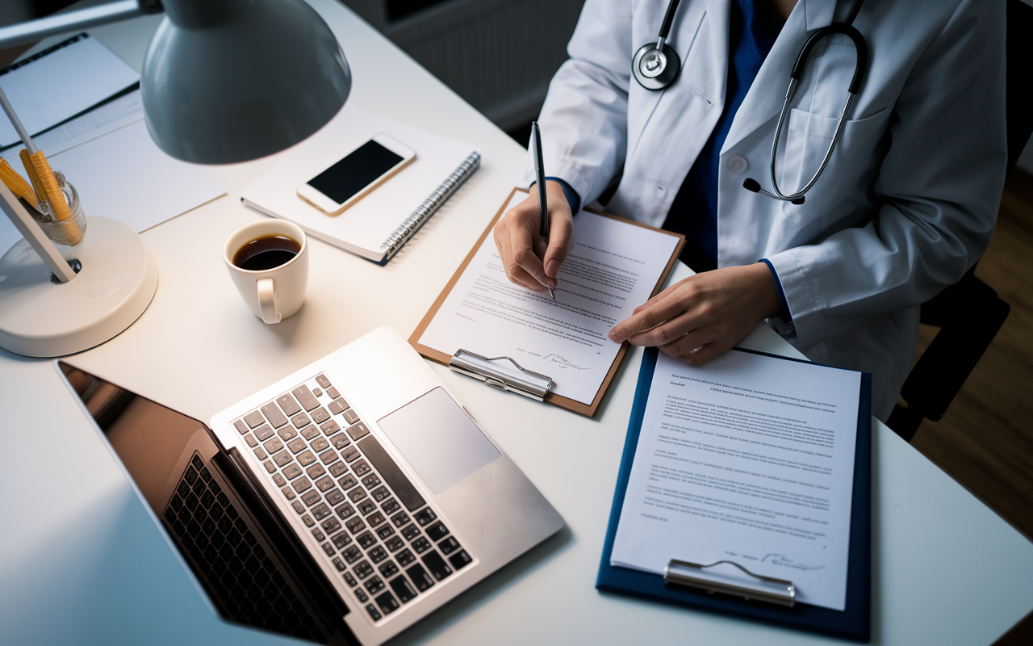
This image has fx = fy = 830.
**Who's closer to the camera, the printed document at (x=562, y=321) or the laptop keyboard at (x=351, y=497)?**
The laptop keyboard.

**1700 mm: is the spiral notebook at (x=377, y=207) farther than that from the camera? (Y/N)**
N.

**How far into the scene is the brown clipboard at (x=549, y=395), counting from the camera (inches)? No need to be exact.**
~32 in.

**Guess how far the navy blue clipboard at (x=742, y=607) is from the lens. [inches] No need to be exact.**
~27 in.

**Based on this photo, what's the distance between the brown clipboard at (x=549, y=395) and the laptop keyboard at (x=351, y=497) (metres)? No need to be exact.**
~0.21 m.

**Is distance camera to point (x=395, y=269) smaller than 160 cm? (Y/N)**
Y.

